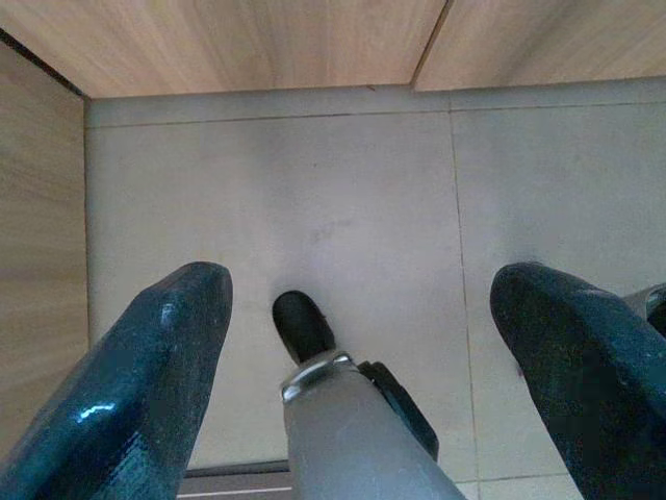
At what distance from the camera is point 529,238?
67.4cm

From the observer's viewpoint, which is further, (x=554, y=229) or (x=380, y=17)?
(x=554, y=229)

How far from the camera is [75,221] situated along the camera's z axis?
591 mm

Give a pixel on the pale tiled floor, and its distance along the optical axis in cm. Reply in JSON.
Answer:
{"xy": [342, 188], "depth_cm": 66.4}

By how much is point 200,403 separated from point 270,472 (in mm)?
634

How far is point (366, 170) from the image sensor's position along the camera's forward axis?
0.668 meters

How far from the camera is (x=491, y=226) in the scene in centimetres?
67.3

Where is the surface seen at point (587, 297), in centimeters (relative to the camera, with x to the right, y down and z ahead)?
(4.4, 0.8, 7.4)

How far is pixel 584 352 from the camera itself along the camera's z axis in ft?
0.223

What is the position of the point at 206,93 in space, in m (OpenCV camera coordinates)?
(-0.201, -0.242, 0.654)

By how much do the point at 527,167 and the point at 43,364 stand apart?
29.10 inches

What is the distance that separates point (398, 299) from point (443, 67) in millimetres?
341

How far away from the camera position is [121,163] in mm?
648

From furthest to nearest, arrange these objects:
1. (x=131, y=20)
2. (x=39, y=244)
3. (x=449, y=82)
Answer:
(x=449, y=82) → (x=39, y=244) → (x=131, y=20)

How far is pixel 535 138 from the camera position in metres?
0.682

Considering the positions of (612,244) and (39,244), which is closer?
(39,244)

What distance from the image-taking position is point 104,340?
0.215 feet

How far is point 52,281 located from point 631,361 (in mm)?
627
